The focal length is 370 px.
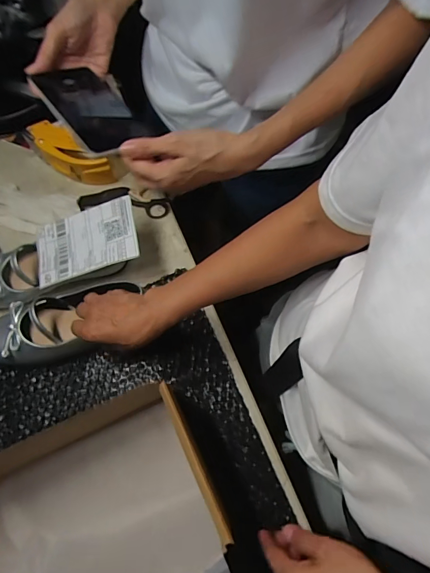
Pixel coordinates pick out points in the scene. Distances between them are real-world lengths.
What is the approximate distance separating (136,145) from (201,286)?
6.00 inches

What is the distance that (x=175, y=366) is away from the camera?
0.513 metres

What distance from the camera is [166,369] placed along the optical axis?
20.19 inches

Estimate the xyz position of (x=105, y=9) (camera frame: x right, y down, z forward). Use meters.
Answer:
(-0.128, -0.325, 0.433)

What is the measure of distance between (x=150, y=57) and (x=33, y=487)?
1.896ft

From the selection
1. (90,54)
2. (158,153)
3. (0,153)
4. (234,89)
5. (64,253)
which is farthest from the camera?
(0,153)

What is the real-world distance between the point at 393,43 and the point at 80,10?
1.073 ft

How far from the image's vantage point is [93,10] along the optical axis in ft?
1.373

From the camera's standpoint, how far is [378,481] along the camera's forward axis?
0.284 m

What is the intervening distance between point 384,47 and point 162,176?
22.4 centimetres

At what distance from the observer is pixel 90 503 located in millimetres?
447

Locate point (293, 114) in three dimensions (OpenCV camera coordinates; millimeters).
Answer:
(71, -156, 334)

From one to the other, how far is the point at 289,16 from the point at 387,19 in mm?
88

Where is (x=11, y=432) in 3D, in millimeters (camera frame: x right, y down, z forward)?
(-266, 191, 482)

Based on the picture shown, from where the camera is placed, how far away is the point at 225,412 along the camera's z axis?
0.487m

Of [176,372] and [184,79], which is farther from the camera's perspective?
[176,372]

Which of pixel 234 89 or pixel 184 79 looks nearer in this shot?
pixel 234 89

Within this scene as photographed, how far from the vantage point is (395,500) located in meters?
0.270

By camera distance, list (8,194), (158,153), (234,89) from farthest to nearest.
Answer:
(8,194), (234,89), (158,153)

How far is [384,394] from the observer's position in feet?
0.747

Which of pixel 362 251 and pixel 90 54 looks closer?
pixel 362 251

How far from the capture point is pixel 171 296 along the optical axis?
403 mm

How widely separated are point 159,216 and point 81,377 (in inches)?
10.72
